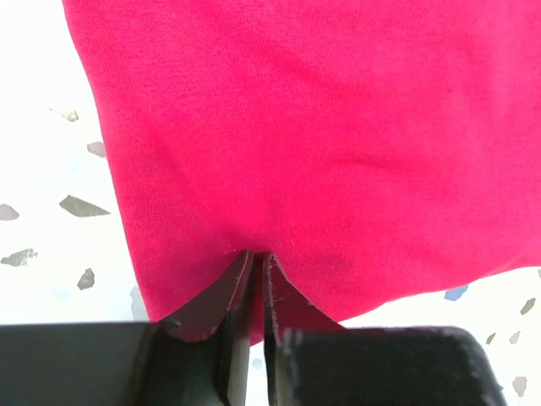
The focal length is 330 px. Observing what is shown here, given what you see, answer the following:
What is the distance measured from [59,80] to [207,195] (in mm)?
69

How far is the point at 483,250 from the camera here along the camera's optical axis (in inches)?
6.81

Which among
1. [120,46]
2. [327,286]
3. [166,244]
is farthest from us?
[327,286]

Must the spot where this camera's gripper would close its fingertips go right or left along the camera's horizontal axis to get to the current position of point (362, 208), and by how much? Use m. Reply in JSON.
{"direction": "right", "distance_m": 0.048}

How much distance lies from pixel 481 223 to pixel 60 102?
0.653ft

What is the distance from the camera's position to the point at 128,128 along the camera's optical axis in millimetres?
125

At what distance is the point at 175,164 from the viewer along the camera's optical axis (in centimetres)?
13.3

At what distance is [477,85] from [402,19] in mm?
48

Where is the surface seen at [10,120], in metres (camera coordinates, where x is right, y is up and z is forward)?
(-0.097, 0.031, 0.119)

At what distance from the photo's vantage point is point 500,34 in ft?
0.48

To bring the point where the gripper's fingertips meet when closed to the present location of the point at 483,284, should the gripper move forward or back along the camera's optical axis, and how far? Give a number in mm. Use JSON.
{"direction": "forward", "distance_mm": 48}

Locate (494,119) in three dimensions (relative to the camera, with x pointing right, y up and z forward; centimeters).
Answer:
(10.6, 4.2, 15.8)

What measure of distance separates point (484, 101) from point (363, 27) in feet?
0.23

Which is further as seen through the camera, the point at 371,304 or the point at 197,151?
the point at 371,304

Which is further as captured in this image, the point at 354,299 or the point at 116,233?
the point at 354,299

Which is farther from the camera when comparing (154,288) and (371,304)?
(371,304)

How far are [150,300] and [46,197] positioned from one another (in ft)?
0.19

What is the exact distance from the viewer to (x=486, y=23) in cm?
14.3

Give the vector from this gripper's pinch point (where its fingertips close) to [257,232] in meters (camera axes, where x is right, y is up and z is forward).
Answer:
(0.000, 0.013, -0.002)

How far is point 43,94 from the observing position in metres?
0.12

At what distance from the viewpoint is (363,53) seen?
0.14 metres

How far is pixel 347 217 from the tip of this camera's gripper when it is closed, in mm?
45

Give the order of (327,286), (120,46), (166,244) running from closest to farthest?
(120,46), (166,244), (327,286)

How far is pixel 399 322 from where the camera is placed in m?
0.19

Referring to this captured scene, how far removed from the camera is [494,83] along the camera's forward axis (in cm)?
15.2

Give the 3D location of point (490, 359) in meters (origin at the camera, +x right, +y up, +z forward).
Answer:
(0.140, -0.100, 0.213)

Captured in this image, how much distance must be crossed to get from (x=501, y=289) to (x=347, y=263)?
11.7 centimetres
